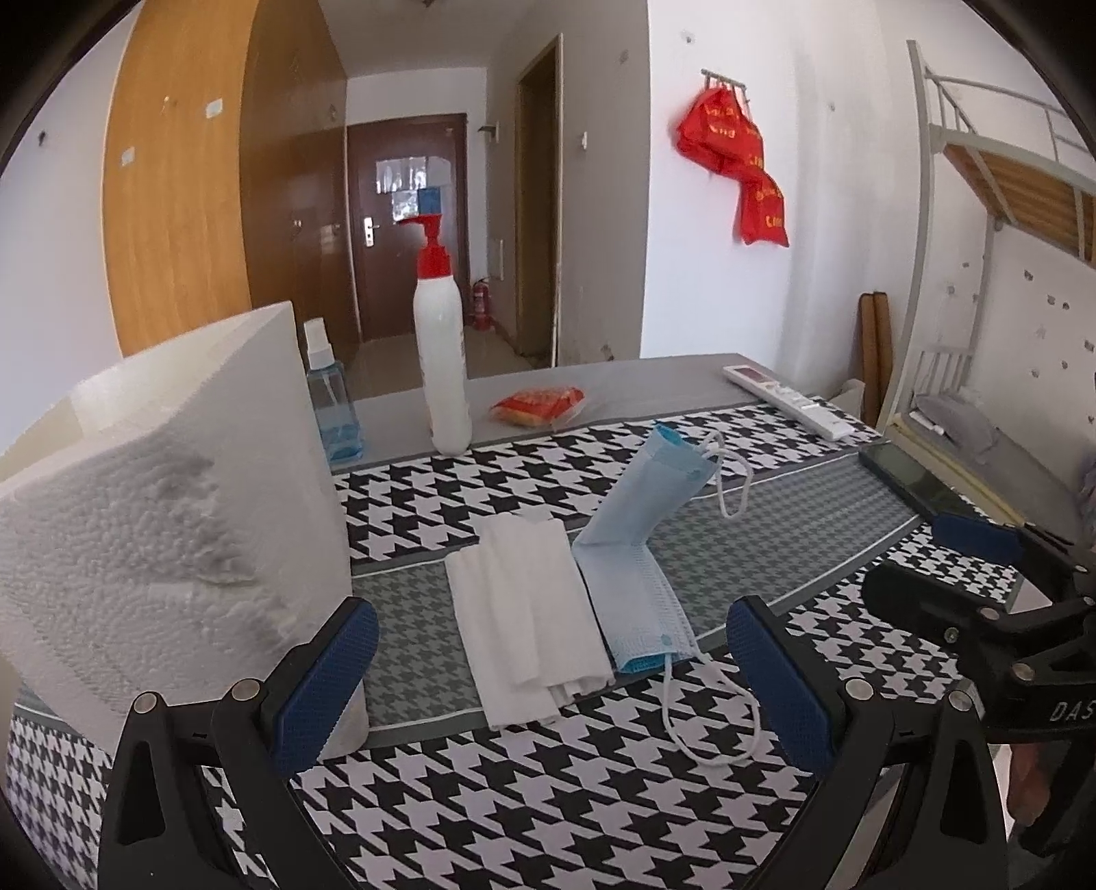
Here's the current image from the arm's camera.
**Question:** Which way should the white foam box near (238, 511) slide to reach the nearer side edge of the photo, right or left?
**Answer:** left

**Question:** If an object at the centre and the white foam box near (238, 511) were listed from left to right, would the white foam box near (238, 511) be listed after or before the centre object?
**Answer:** before

